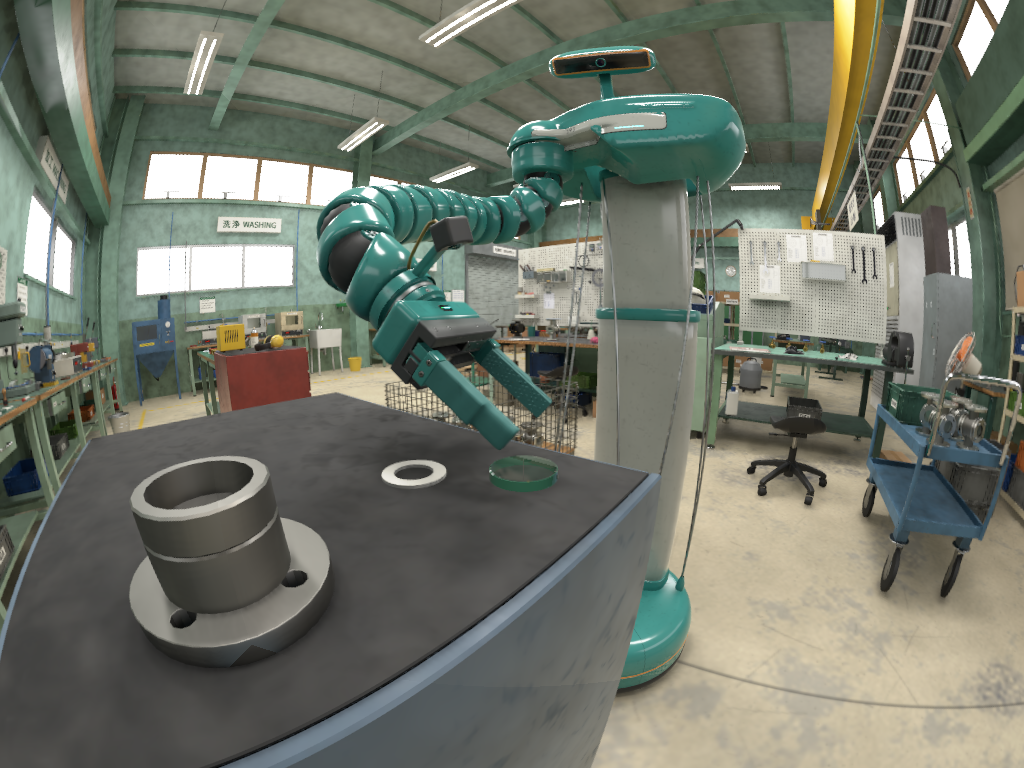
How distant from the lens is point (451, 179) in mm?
9249

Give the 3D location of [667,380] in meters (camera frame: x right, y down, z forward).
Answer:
(0.389, -0.009, 0.912)

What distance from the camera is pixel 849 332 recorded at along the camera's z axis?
2503 mm

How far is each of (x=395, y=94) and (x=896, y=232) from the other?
816.2 cm

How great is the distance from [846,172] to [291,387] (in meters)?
11.911

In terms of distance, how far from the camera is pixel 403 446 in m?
0.401

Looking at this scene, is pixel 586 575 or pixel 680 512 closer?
pixel 586 575

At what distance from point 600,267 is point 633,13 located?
3910 mm

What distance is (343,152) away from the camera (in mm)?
6784

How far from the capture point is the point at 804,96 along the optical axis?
13.674 ft

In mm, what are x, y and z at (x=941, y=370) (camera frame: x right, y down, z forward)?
(3642, -114, 1791)

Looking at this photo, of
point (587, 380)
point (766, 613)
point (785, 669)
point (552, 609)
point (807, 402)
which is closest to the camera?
point (552, 609)

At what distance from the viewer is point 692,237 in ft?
29.293

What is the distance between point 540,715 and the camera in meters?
0.209

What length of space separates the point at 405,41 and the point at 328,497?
6.646 meters

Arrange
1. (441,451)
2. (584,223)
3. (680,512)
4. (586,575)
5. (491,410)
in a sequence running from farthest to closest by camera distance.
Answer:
1. (584,223)
2. (680,512)
3. (441,451)
4. (491,410)
5. (586,575)

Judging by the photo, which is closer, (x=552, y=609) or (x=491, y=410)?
(x=552, y=609)

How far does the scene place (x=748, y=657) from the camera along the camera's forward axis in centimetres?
83.7

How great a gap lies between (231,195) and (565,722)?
8215 mm

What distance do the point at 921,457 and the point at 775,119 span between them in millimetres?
8283

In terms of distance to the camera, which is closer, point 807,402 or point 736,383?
point 807,402

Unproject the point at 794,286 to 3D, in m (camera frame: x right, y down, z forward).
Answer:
(2.582, -0.891, 2.790)

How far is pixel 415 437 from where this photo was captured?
432 mm
